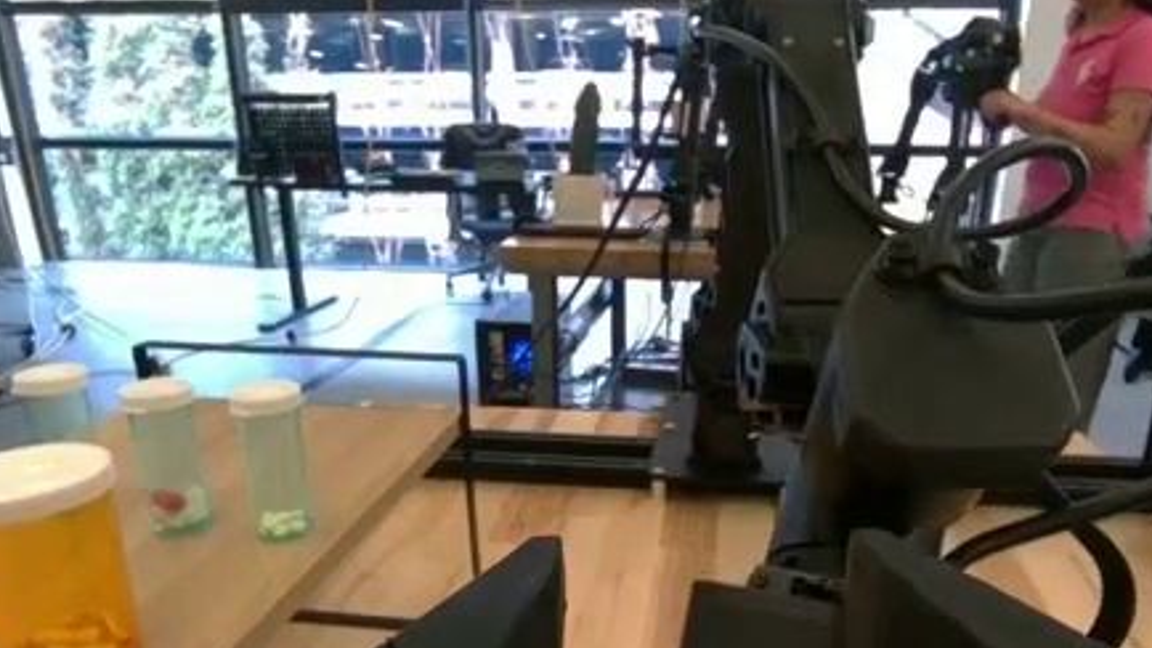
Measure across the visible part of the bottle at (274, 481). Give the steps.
True size ≈ 6.5 cm
Edges: (264, 381), (281, 539)
Size in the image = √((281 − 264)² + (539 − 381)²) = 159 px
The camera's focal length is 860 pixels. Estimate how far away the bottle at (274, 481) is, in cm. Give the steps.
Distance = focal length × true size ÷ size in the image = 860 × 6.5 ÷ 159 = 35.2 cm
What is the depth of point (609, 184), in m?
2.241
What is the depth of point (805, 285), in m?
0.333
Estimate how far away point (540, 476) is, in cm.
75.6
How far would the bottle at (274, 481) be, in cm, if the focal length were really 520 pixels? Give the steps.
Distance = focal length × true size ÷ size in the image = 520 × 6.5 ÷ 159 = 21.3 cm
